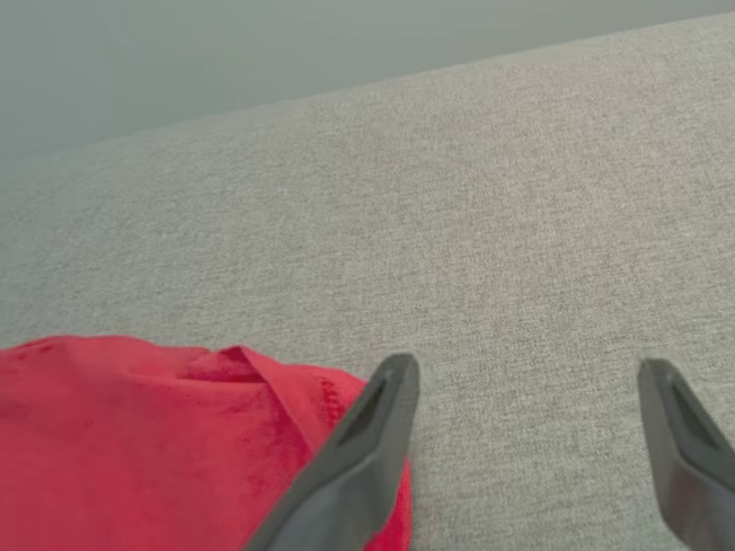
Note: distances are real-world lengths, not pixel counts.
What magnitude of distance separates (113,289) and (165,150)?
128mm

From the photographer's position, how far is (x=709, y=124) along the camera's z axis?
22.3 centimetres

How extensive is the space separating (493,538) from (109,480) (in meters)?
0.119

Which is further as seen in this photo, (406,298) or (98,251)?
(98,251)

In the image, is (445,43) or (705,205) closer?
(705,205)

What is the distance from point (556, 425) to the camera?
0.487 ft

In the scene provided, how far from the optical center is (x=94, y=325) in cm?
24.6

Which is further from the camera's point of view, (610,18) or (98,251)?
(610,18)

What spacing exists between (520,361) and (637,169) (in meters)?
0.106

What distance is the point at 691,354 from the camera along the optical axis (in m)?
0.148

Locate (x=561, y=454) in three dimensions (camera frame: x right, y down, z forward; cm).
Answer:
(5.2, 4.9, 14.2)

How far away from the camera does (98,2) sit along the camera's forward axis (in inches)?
22.75

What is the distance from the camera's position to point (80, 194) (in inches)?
13.52

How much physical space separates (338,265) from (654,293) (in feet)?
0.391

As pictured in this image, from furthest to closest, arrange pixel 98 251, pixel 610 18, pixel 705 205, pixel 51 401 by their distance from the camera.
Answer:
1. pixel 610 18
2. pixel 98 251
3. pixel 51 401
4. pixel 705 205

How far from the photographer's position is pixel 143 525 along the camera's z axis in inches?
6.68

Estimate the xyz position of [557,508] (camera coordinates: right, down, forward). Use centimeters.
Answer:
(4.8, 6.1, 13.3)

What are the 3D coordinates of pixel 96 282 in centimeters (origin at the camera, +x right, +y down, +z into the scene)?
(-11.2, 0.4, 26.8)

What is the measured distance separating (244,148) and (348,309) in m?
0.158

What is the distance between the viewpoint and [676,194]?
19.7cm

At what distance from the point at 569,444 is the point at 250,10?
20.81 inches

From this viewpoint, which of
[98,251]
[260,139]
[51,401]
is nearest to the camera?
[51,401]

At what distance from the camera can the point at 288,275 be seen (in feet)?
0.754
